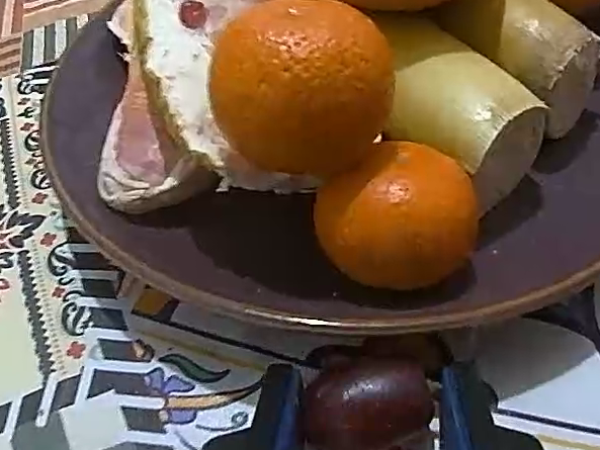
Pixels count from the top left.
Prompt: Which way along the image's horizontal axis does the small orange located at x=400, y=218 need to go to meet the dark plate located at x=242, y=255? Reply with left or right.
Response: left

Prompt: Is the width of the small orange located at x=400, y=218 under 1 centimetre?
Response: No.

